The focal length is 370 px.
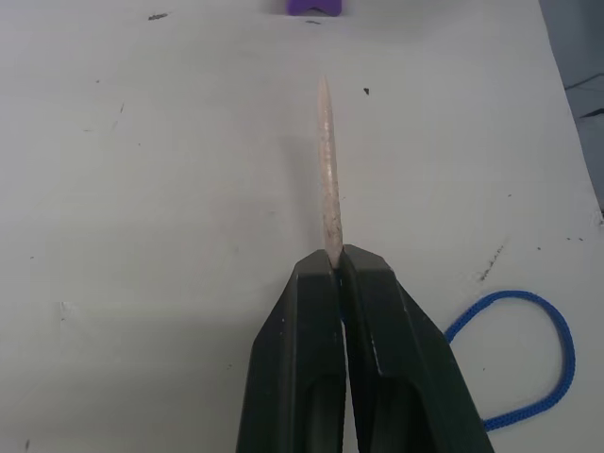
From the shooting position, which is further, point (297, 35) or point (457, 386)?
point (297, 35)

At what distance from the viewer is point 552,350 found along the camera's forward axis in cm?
10.8

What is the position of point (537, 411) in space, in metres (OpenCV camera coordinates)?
(0.064, 0.050, 0.099)

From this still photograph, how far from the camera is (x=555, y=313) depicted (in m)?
0.110

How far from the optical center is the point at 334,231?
0.361 feet

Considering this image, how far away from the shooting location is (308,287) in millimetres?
73

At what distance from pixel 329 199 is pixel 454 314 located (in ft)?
0.168

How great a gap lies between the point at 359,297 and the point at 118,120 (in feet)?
0.396

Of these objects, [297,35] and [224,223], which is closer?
[224,223]

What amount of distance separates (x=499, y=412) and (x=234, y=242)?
9.1 centimetres

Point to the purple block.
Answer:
(317,7)

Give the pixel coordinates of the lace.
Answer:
(570, 351)

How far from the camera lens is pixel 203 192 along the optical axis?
129 mm

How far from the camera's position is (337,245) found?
0.325 ft

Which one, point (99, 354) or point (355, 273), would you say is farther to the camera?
point (99, 354)

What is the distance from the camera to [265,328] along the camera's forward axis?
70mm

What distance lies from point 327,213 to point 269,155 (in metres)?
0.033

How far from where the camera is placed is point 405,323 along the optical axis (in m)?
0.066

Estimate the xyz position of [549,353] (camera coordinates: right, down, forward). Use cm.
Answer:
(7.3, 3.8, 10.8)
